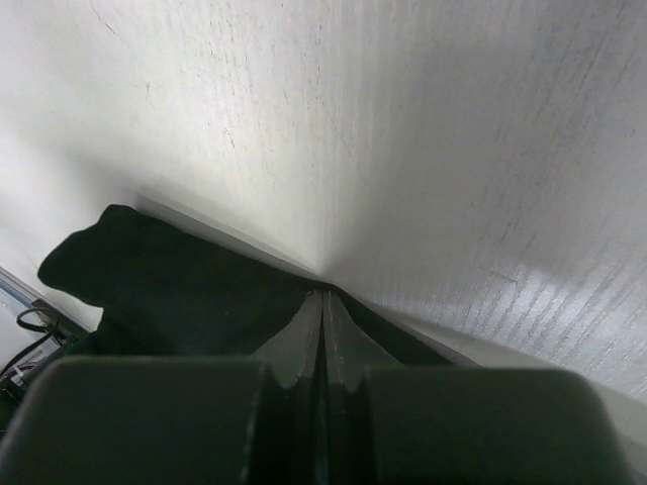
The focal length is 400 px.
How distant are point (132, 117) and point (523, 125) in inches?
5.67

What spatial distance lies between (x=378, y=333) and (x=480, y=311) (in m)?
0.04

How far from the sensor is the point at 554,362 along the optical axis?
0.12m

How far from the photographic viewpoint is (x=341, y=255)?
0.14 m

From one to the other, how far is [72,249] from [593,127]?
0.22m

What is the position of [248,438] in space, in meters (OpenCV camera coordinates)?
(-0.006, 0.015, 0.030)

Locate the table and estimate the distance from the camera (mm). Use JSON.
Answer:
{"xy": [404, 121], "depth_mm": 97}

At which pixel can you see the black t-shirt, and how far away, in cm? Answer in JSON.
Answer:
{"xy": [173, 274], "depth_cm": 18.2}

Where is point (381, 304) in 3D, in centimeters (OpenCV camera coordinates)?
(2.1, 2.0, 14.1)

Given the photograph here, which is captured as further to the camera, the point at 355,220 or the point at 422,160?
the point at 355,220

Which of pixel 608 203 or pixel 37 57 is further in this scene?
pixel 37 57

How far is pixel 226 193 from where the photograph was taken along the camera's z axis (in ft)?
0.50

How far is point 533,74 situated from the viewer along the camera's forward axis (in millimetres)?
78

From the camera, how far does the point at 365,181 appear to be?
0.372ft

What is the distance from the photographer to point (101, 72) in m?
0.15

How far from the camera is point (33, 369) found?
0.39 meters

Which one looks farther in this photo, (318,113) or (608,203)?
(318,113)

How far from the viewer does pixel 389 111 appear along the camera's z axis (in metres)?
0.10
